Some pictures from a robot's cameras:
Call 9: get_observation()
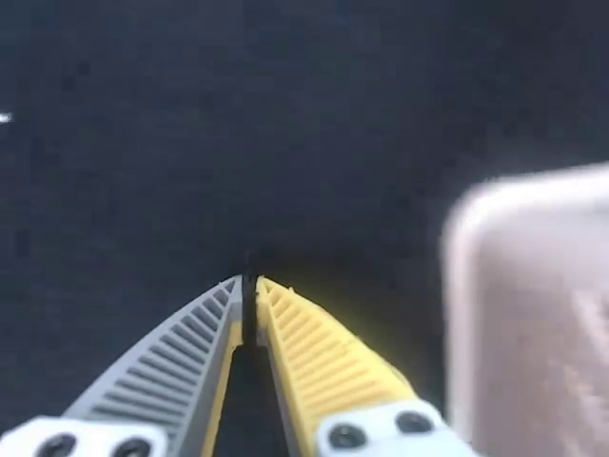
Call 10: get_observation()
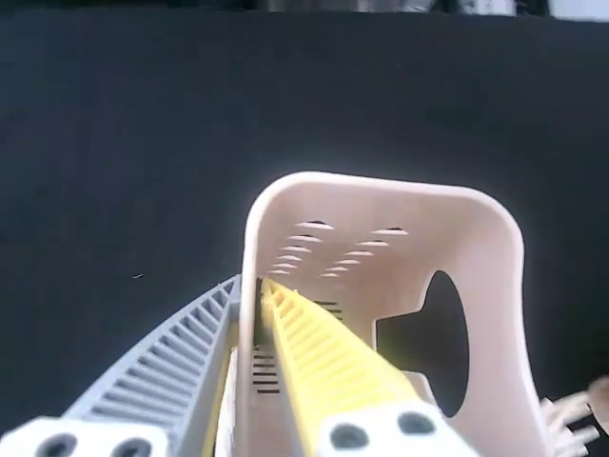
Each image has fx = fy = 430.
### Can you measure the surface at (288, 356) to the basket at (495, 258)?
8.3 centimeters

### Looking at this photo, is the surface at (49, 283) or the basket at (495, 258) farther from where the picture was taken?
The surface at (49, 283)

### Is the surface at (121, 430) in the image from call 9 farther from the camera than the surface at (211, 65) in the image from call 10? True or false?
False

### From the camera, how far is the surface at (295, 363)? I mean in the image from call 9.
9.2 centimeters

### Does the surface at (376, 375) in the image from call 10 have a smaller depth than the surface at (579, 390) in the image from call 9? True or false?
True

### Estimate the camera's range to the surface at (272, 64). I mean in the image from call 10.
29.7 centimeters

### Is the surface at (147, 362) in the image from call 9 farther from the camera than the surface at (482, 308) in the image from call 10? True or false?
False

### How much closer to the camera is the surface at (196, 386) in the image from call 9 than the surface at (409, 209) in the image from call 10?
5.2 centimeters

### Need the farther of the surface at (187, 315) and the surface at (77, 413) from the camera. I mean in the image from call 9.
The surface at (187, 315)

